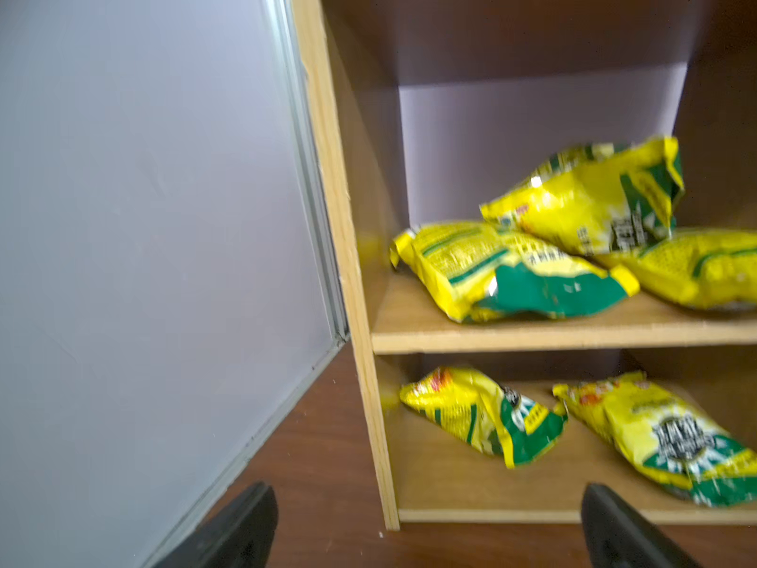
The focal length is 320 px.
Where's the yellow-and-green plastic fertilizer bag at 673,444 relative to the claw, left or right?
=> right
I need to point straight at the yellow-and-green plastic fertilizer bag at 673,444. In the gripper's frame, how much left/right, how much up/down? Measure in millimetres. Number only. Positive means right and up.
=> [192, -112]
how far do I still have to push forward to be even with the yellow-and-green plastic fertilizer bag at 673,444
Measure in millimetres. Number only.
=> 110
